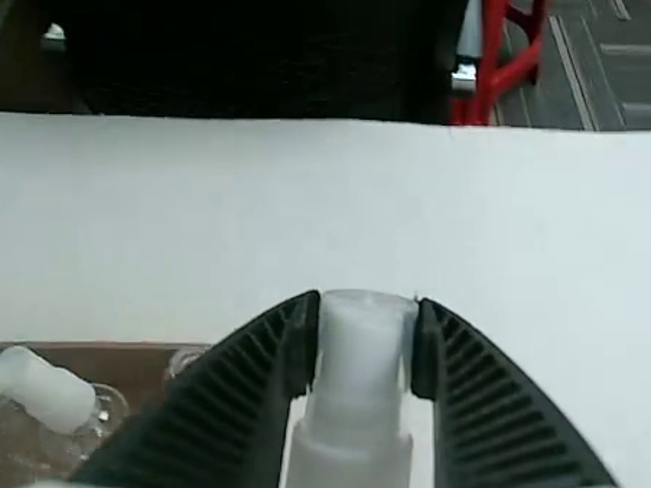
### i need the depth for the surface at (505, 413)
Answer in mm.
Roughly 97 millimeters from the viewpoint.

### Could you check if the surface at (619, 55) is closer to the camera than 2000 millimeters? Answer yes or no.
Yes.

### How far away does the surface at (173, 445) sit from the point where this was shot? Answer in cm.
Close to 9.4 centimeters.

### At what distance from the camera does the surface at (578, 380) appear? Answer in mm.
It's roughly 412 millimeters from the lens.

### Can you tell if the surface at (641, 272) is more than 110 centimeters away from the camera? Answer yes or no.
No.

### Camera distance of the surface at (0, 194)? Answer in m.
Depth: 0.515 meters.

